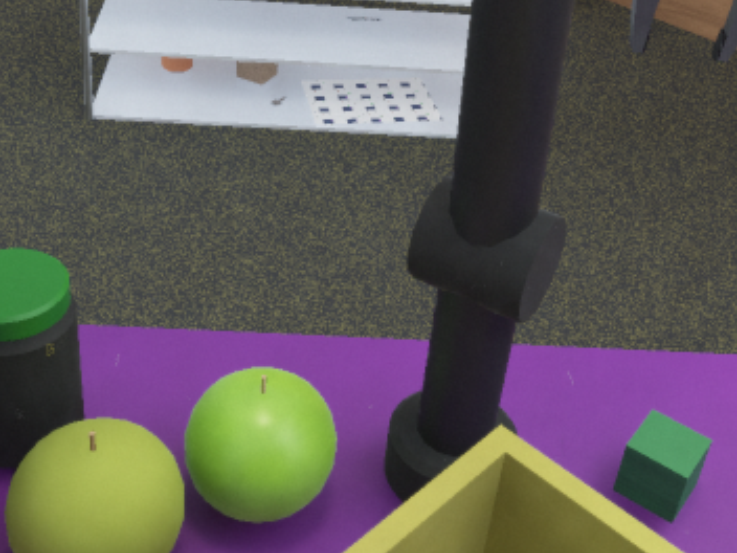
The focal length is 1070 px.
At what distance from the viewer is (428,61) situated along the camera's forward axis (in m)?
2.299

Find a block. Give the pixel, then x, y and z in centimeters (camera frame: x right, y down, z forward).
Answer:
(662, 466), at (15.2, 9.6, 56.2)

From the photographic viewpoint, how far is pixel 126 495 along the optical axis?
0.476 metres

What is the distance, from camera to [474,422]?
53.9 centimetres

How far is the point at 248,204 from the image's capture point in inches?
82.97

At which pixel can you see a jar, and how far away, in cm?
(13, 352), 51.5 cm

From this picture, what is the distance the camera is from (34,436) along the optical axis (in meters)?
0.551

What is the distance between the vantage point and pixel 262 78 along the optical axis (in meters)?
2.473

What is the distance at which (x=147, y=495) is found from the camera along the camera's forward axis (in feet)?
1.582
